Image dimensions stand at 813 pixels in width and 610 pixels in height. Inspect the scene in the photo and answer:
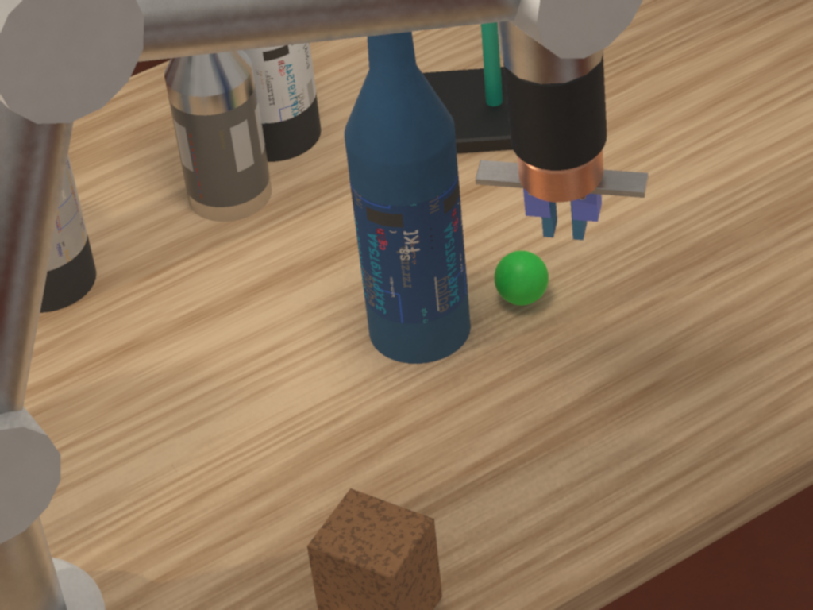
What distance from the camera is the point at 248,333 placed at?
61.38 inches

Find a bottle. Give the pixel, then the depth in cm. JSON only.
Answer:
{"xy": [219, 134], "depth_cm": 160.1}

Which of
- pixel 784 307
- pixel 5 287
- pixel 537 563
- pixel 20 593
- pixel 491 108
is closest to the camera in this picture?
pixel 5 287

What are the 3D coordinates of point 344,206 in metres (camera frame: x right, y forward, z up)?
(-0.049, 1.661, 0.079)

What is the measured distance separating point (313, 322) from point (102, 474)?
205 millimetres

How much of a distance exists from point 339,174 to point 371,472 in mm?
336

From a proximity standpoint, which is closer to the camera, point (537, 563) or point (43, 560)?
point (43, 560)

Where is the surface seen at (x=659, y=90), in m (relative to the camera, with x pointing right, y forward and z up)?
(0.212, 1.741, 0.179)

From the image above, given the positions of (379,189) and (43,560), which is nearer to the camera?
(43,560)

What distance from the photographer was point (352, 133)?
55.43 inches

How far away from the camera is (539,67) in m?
1.288

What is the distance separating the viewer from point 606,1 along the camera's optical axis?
124.8 cm

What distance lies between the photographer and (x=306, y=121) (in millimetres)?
1702

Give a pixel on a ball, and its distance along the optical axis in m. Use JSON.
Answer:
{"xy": [521, 277], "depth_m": 1.529}

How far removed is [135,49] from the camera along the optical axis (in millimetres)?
1079

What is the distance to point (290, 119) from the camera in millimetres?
1688

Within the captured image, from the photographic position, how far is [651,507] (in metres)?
1.399

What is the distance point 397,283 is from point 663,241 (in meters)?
0.244

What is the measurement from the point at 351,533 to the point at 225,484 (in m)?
0.173
